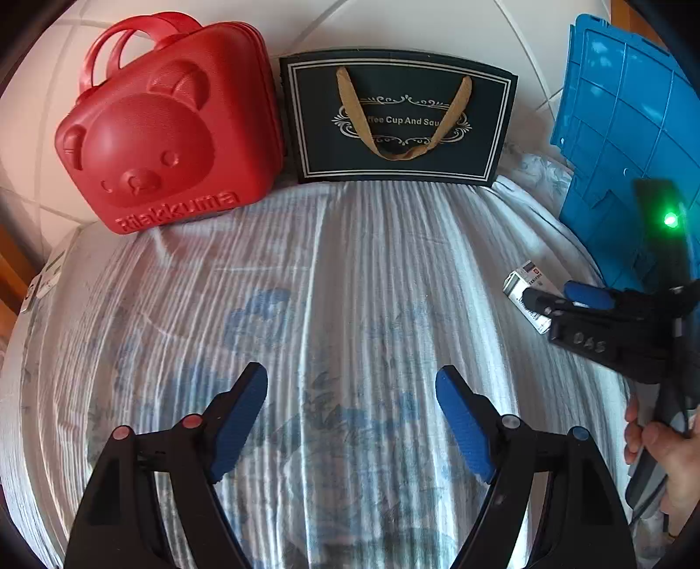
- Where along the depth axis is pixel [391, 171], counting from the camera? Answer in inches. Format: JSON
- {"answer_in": 12.3}
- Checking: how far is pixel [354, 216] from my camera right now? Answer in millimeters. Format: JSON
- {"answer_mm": 287}
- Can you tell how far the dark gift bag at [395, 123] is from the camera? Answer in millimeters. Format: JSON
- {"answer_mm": 257}
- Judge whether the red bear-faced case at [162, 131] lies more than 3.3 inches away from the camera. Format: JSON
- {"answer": true}
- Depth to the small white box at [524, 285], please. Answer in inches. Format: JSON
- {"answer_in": 7.8}
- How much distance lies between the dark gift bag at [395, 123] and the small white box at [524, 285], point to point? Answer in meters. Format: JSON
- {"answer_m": 0.220}
